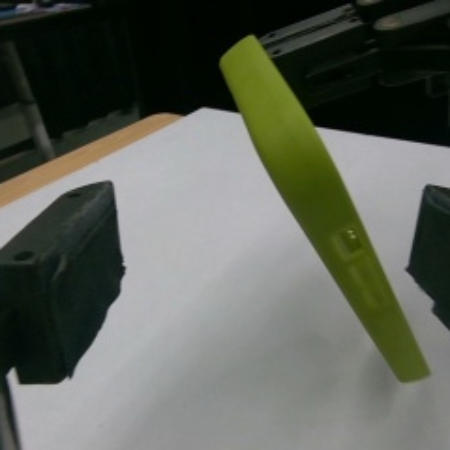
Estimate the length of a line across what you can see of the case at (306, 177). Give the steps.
Actual size: about 14.8 cm
Edge pixels: (233, 46), (418, 379)
Apparent size = sqrt((418 - 233)^2 + (379 - 46)^2) = 381 px
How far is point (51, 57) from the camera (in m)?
2.10
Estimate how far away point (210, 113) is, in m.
0.58
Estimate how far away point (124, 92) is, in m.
2.51
